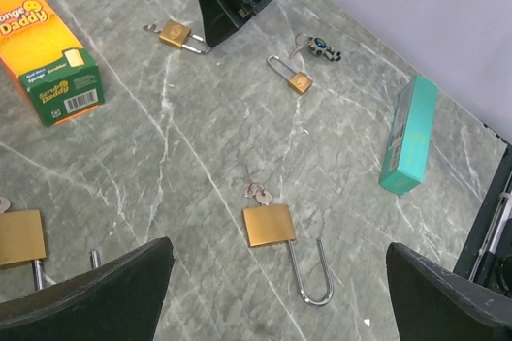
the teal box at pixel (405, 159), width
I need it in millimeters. 59 millimeters
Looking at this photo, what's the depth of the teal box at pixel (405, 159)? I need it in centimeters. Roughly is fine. 50 centimeters
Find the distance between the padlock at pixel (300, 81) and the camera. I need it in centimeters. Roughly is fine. 54 centimeters
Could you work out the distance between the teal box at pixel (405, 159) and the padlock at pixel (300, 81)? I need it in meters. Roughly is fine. 0.19 meters
